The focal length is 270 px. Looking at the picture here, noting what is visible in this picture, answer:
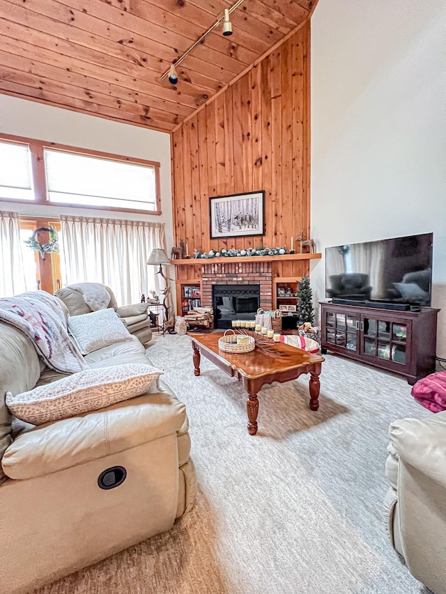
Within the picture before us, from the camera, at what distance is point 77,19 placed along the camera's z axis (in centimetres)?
314

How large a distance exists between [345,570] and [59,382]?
129cm

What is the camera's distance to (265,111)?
445 cm

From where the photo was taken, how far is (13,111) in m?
3.86

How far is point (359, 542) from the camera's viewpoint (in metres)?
1.11

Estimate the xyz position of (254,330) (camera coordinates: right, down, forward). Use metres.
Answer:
(0.36, 0.38, 3.06)

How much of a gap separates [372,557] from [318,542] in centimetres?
20

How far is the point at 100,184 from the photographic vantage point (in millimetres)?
4590

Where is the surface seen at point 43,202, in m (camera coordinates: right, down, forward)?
(-2.75, -1.45, 4.10)

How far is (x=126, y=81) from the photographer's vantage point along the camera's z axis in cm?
404

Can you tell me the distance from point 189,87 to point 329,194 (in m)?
2.95

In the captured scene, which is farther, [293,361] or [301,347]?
[301,347]

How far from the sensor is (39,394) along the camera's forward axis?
3.11ft

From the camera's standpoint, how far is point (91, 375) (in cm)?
107

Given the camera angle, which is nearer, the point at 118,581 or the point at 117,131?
the point at 118,581

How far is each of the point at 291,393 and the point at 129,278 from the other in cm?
353

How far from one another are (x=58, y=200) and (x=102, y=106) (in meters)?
1.69

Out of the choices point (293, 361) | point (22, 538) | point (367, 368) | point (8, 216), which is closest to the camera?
point (22, 538)

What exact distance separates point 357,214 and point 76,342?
364 centimetres

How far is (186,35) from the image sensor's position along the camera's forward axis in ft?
11.8

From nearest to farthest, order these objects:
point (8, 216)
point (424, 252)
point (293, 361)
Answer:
point (293, 361)
point (424, 252)
point (8, 216)

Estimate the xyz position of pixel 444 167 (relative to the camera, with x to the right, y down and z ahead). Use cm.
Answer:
(223, -130, 269)

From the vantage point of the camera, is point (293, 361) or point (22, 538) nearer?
point (22, 538)
